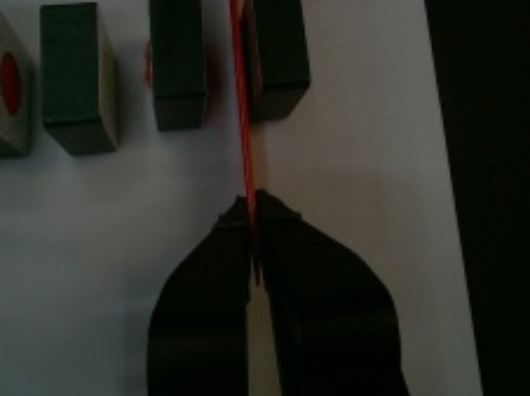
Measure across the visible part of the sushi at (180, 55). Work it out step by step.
Physical size: about 1.9 cm
Edges: (151, 57), (204, 55)
Size in the image = sqrt((204 - 151)^2 + (57 - 55)^2) = 53 px
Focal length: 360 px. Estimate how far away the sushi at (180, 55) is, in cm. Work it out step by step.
Depth = focal length * physical size / size in the image = 360 * 1.9 / 53 = 12.9 cm
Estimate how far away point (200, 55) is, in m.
0.129
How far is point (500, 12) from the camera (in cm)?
19.0
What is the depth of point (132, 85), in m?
0.161
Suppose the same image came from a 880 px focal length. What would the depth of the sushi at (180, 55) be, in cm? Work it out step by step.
Depth = focal length * physical size / size in the image = 880 * 1.9 / 53 = 31.5 cm
